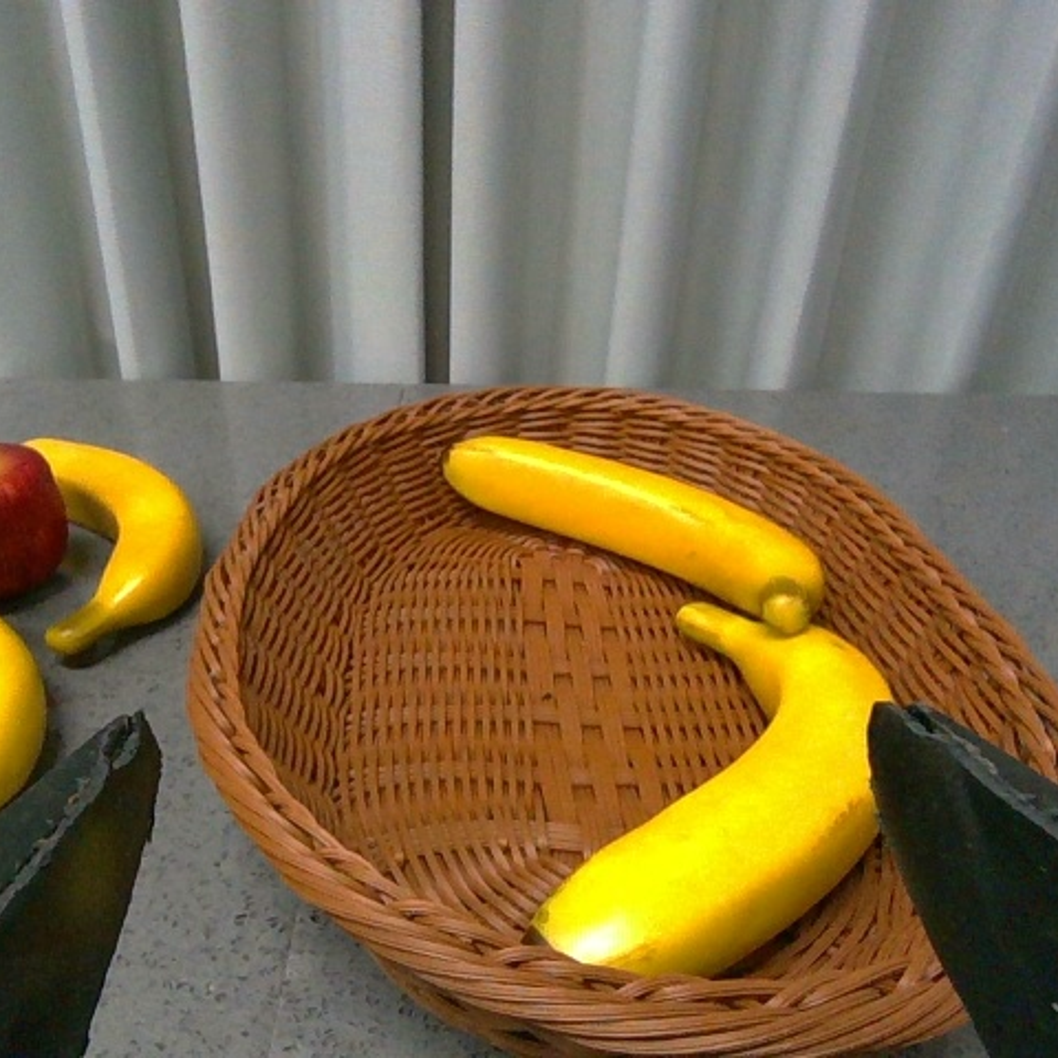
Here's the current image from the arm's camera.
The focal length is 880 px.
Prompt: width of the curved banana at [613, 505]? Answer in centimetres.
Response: 3.8 centimetres.

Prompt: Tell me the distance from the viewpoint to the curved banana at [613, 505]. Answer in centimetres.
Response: 38.0 centimetres.

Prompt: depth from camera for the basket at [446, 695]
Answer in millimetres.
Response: 324 millimetres.

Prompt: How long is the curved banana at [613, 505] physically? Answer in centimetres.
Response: 17.0 centimetres.

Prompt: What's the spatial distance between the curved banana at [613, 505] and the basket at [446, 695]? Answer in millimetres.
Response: 118 millimetres.

